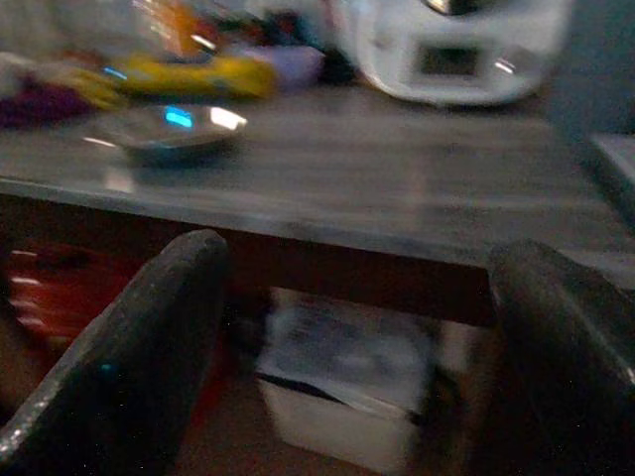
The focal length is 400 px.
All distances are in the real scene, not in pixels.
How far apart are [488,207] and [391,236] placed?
0.284ft

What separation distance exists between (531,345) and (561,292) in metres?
0.015

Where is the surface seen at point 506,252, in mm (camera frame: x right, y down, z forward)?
(45, 5, 95)

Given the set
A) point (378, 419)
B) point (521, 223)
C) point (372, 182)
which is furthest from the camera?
point (378, 419)

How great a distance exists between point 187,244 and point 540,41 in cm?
60.6

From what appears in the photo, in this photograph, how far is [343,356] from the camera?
0.779 m

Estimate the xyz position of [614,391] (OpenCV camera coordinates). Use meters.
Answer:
(0.045, 0.024, 0.060)

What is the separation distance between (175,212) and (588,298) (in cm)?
29.1

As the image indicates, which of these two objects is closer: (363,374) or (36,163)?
(36,163)

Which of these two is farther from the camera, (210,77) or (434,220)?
(210,77)

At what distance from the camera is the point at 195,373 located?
3.08 inches

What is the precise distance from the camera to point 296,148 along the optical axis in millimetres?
429

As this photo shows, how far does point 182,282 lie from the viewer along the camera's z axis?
2.92 inches

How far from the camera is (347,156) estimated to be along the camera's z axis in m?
0.404

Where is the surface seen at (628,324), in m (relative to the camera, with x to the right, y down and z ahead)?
(0.050, 0.015, 0.063)

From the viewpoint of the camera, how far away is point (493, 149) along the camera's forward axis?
419 millimetres

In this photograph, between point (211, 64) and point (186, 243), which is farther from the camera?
point (211, 64)

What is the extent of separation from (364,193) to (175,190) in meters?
0.159

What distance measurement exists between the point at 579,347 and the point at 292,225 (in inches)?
8.98

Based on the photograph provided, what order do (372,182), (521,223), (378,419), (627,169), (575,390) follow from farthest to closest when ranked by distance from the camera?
(378,419), (627,169), (372,182), (521,223), (575,390)

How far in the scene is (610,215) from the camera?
0.929 ft

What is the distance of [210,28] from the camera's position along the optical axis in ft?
2.590

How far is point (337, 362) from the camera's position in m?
0.766
